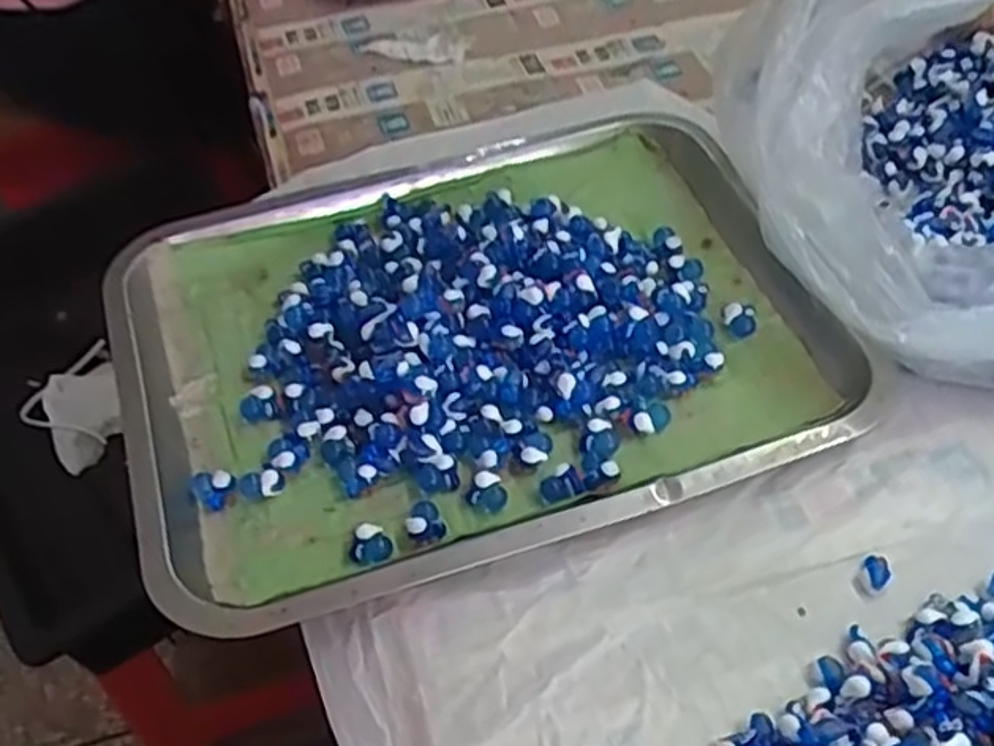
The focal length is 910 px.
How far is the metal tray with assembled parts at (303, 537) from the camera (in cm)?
46.8
